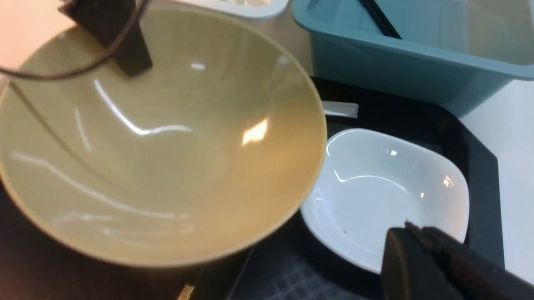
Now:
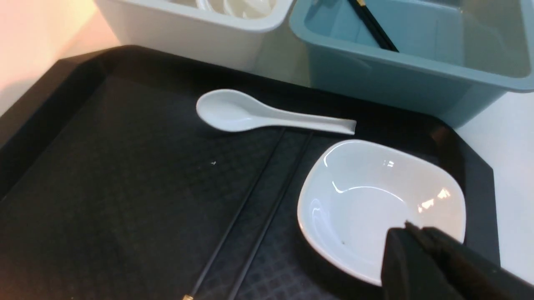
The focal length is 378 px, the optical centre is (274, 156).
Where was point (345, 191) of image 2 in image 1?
[347, 180]
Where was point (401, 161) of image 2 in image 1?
[404, 150]
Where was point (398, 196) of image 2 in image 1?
[401, 186]
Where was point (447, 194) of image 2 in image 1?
[450, 183]
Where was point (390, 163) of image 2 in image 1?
[393, 152]
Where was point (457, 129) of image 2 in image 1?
[461, 118]
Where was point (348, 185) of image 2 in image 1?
[351, 174]
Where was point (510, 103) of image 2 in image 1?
[515, 92]
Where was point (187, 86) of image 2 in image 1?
hidden
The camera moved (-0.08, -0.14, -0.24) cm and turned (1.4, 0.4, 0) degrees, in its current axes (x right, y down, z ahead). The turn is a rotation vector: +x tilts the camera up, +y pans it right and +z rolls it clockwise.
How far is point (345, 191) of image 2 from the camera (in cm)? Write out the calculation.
In image 1: (347, 180)
Lens distortion: small
Without the rotation = (347, 180) rotated by (-1.4, -0.4, 0) degrees = (344, 189)
Disparity in y = 189 - 191 = -2 px, too small to triangulate
Estimated depth ~ 34.8 cm
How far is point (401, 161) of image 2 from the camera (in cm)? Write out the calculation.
In image 1: (404, 150)
Lens distortion: small
Without the rotation = (404, 150) rotated by (-1.4, -0.4, 0) degrees = (401, 159)
Disparity in y = 159 - 161 = -2 px, too small to triangulate
Estimated depth ~ 34.8 cm
